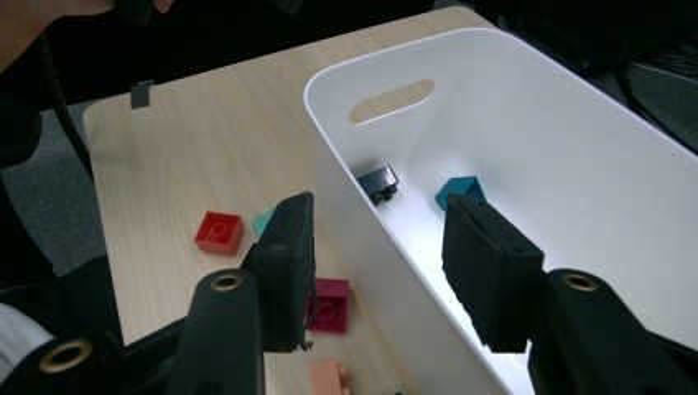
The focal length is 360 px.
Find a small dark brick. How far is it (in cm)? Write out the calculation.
Pixel: (379, 181)
Edge pixels: (374, 172), (386, 199)
Span in pixels = √((386 - 374)² + (199 - 172)²) = 30 px
Real span ≈ 2.9 cm
Distance = focal length × real span / span in pixels = 360 × 2.9 / 30 = 34.8 cm
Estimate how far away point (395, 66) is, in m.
0.27
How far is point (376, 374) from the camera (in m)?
0.27
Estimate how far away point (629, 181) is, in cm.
23.7
